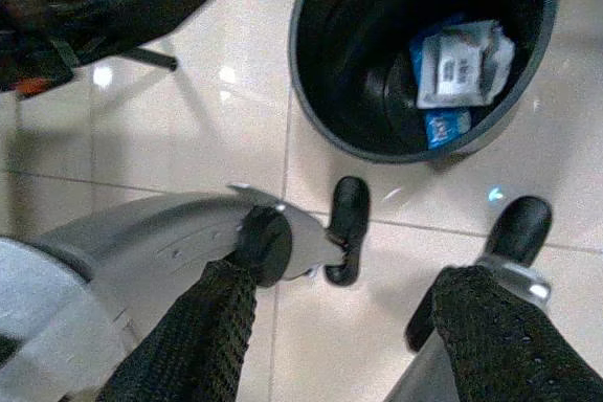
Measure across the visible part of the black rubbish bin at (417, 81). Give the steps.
True size ≈ 23.9 cm
Opposite edges: (293, 81), (529, 81)
Size in the image = 529 − 293 = 236 px
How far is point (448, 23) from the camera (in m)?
0.59
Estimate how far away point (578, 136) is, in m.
0.55
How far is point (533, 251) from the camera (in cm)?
59.4
